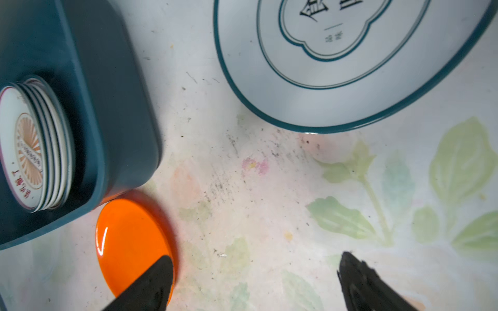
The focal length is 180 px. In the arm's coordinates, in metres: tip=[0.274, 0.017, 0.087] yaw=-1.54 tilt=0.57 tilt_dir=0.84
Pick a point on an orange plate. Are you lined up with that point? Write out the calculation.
Orange plate: at (132, 243)
Spot straight below the gripper: (285, 212)
Error right in the image ~ -0.216 m
Error up in the image ~ -0.069 m
Image right, in the arm's axes = (cos(yaw), sin(yaw)) = (cos(-1.54), sin(-1.54)) = (0.031, -1.000)
Image up, in the arm's axes = (-sin(yaw), cos(yaw)) = (1.000, 0.031)
Move = error right * image right + error up * image up = -0.216 * (0.031, -1.000) + (-0.069) * (1.000, 0.031) = (-0.076, 0.214) m
Goal = tip + move = (0.274, 0.017) + (-0.076, 0.214) = (0.198, 0.231) m
Distance to move = sqrt((-0.076)**2 + 0.214**2) = 0.227 m
Lined up (within 0.02 m)? 0.227 >= 0.02, so no
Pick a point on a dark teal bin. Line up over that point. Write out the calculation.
Dark teal bin: at (89, 44)
Spot straight below the gripper: (285, 212)
Error right in the image ~ -0.166 m
Error up in the image ~ 0.144 m
Image right, in the arm's axes = (cos(yaw), sin(yaw)) = (cos(-1.54), sin(-1.54)) = (0.031, -1.000)
Image up, in the arm's axes = (-sin(yaw), cos(yaw)) = (1.000, 0.031)
Move = error right * image right + error up * image up = -0.166 * (0.031, -1.000) + 0.144 * (1.000, 0.031) = (0.139, 0.170) m
Goal = tip + move = (0.274, 0.017) + (0.139, 0.170) = (0.413, 0.187) m
Distance to move = sqrt(0.139**2 + 0.170**2) = 0.220 m
Lined up already (within 0.02 m)? 0.220 >= 0.02, so no
